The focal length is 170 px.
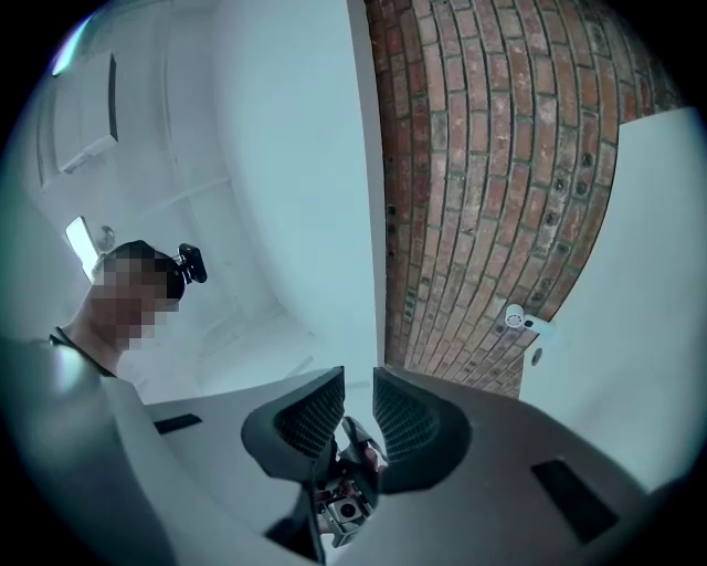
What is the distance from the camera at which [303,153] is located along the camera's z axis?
0.531 m

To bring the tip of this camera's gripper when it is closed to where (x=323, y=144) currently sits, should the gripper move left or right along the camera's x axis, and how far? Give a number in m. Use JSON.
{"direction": "left", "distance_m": 0.100}

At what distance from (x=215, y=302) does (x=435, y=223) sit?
2050mm

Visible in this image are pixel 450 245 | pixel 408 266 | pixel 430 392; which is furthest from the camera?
pixel 408 266

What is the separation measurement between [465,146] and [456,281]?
0.441 m

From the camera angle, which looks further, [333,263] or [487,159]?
[333,263]

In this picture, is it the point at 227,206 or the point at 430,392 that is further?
the point at 227,206

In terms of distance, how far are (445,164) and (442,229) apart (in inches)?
8.11

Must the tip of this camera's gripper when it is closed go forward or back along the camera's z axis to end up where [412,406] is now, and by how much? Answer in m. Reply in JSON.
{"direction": "back", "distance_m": 0.038}

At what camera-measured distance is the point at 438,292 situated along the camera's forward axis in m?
0.650

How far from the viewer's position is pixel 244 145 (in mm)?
773

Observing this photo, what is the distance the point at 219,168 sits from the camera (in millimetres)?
1114

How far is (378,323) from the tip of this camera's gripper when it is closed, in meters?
0.778

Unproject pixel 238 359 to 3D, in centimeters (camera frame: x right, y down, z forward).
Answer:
(-132.9, 86.7, 157.3)

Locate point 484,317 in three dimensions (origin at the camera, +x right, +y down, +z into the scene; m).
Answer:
(0.500, 0.133, 0.548)

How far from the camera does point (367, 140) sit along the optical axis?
0.388 meters

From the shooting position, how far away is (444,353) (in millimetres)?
799

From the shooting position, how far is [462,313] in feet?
2.008

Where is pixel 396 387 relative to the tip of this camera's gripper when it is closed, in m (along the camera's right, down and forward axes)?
(0.029, 0.002, -0.027)

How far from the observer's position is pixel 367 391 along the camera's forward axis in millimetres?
1230

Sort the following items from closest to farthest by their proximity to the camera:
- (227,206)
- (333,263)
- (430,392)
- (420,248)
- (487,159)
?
(430,392) < (487,159) < (420,248) < (333,263) < (227,206)

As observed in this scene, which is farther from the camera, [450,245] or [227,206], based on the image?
[227,206]

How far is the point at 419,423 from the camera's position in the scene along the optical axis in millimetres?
63

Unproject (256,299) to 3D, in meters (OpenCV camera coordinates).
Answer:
(-1.188, 0.188, 1.844)

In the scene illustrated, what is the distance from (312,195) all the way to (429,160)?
45.6cm

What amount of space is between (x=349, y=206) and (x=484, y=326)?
2.272ft

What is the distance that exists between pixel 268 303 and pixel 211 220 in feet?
3.818
